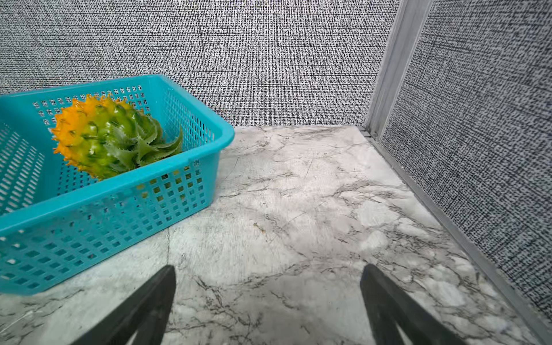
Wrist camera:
> whether the teal basket at (x=104, y=227) is farther from the viewer than the spot at pixel (x=168, y=249)
(yes/no)
no
> As seen in the photo, which lies farther from the camera: the spot at pixel (x=125, y=187) or the spot at pixel (x=429, y=19)?
spot at pixel (x=429, y=19)
> How far from the camera would you say the spot at pixel (x=332, y=22) is (millimeters)? Digits only.
389
> Find the distance between the spot at pixel (x=82, y=225) and the camera. I need it in millimeters. Digits only.
163
> The spot at pixel (x=96, y=113) closer than 100 millimetres to the lens? (yes/no)
no
> the depth at the spot at pixel (x=53, y=231) (millimeters)? Digits only.
151
